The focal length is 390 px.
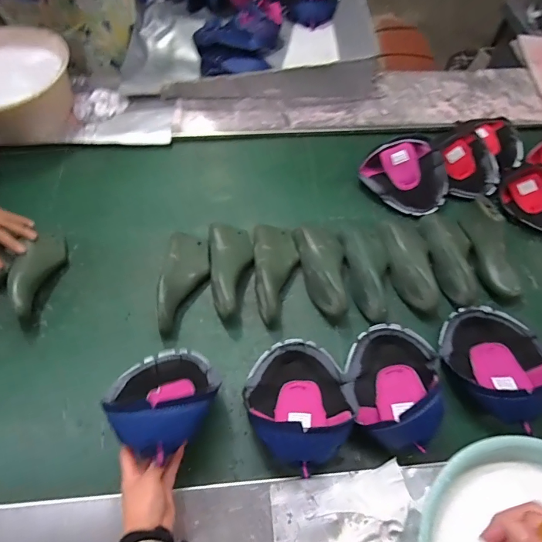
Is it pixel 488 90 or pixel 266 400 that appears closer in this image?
pixel 266 400

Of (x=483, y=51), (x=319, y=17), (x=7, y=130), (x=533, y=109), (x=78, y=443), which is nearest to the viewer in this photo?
(x=78, y=443)

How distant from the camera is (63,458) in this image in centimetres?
62.5

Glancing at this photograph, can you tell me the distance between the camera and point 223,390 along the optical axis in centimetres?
67.3

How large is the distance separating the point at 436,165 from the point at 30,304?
0.887m

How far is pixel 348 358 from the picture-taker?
0.714m

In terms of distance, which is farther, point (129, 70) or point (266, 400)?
point (129, 70)

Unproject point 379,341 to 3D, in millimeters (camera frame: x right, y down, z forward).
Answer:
(205, 134, 729)

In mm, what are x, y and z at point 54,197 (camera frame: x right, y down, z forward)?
(-522, -176, 929)

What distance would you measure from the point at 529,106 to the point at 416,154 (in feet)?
1.327

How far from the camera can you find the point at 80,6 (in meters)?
0.966

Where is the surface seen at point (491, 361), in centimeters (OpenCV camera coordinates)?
(39.4, 16.2, 68.9)

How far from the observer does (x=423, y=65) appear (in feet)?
4.217

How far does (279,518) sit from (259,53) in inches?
39.10

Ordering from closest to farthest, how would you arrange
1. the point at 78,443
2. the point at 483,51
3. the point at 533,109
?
the point at 78,443 < the point at 533,109 < the point at 483,51

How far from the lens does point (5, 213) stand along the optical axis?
29.81 inches

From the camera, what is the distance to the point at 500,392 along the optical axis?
0.634m

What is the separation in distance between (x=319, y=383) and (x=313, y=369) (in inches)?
1.04

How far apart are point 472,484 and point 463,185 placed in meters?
0.685

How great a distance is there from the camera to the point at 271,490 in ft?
1.915

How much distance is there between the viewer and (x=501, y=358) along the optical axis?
68.5 cm

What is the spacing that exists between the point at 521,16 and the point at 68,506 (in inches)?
67.85

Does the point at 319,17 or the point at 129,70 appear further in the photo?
the point at 319,17
